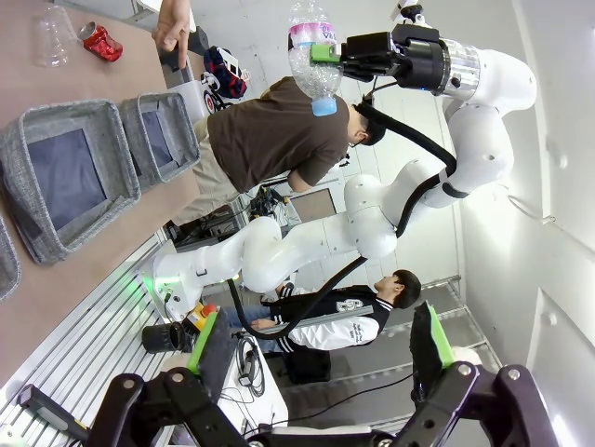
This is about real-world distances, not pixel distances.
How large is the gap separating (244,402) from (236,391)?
0.068 metres

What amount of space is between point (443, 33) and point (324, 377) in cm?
345.1

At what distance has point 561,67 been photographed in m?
1.234

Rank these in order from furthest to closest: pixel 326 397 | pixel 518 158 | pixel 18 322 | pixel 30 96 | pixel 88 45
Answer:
pixel 326 397 → pixel 518 158 → pixel 88 45 → pixel 30 96 → pixel 18 322

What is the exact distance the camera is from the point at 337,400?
2.874 m

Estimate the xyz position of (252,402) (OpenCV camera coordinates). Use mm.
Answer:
(-181, 653, 1141)

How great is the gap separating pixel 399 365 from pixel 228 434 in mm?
3389

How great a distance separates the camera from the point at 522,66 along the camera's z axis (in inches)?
15.27

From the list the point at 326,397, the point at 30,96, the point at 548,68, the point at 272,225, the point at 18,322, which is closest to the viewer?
the point at 18,322

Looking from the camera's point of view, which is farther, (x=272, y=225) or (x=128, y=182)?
(x=272, y=225)

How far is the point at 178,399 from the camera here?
0.089 meters

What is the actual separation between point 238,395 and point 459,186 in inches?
38.39

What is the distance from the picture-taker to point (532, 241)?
79.92 inches

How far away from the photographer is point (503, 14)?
5.088 feet

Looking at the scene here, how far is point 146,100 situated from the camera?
0.775 meters

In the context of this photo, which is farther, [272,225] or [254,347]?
[254,347]

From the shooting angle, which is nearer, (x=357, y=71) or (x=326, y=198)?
(x=357, y=71)

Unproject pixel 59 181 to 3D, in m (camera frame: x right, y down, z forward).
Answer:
(-0.425, -0.083, 0.480)

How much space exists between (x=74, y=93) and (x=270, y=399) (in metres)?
1.328

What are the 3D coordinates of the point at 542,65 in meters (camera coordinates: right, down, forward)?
(1.375, -0.925, 1.395)

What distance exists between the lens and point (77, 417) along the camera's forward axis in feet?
1.671

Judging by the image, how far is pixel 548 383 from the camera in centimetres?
190.5

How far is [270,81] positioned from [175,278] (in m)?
2.910
